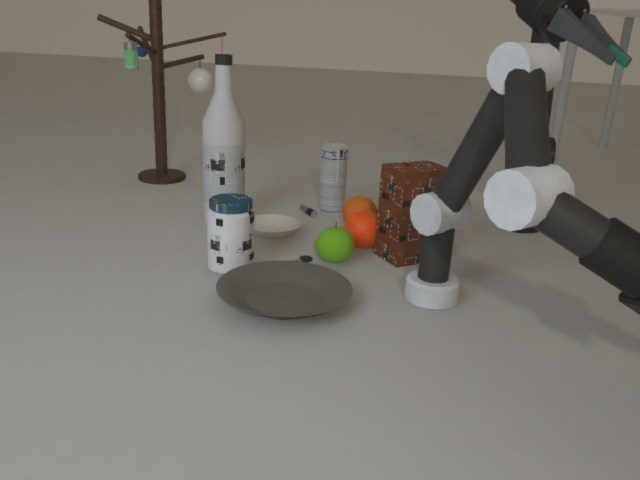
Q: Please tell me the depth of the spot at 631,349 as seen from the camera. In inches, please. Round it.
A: 29 inches
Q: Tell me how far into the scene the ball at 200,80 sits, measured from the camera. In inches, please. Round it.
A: 54 inches
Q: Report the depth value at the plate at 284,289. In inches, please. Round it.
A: 33 inches
